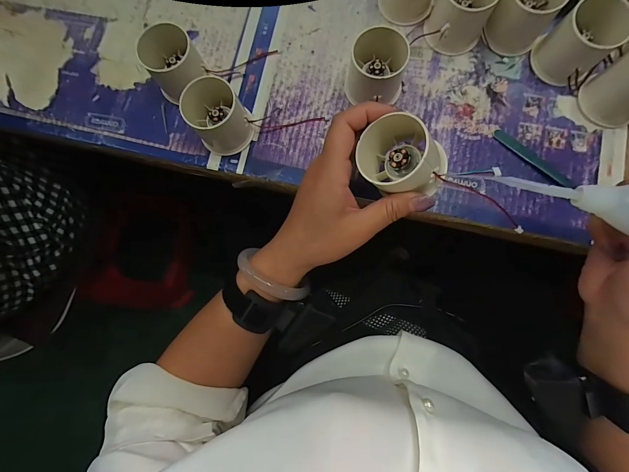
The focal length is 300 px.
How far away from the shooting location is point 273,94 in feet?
1.04

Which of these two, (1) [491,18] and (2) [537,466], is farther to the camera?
(1) [491,18]

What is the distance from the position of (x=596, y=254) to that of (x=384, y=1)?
311 millimetres

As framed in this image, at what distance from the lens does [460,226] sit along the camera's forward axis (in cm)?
29.1

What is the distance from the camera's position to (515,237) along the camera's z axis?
0.961ft

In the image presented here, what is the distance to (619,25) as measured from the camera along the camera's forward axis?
0.26 metres

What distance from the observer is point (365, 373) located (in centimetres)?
29.7

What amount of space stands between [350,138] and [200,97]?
0.563ft

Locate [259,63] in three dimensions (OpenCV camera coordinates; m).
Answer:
(-0.059, -0.184, 0.319)

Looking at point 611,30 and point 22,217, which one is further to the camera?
point 22,217

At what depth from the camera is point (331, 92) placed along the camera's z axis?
12.26 inches

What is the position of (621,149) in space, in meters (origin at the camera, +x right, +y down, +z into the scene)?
(0.292, -0.082, 0.285)

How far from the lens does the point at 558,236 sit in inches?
10.89

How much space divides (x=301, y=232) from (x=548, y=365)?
0.723ft

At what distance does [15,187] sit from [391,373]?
0.57 meters

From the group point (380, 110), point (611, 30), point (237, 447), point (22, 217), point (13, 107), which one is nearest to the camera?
point (237, 447)

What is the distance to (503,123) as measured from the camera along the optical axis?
29.4 centimetres

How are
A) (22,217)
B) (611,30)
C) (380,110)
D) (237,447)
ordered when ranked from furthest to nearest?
(22,217), (611,30), (380,110), (237,447)

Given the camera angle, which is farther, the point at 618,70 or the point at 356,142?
the point at 618,70

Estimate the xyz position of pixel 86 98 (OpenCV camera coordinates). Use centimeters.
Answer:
(-24.8, -15.0, 32.5)

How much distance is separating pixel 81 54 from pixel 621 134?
0.57 metres

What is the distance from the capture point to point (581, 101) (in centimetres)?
29.3

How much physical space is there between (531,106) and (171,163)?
0.37 meters
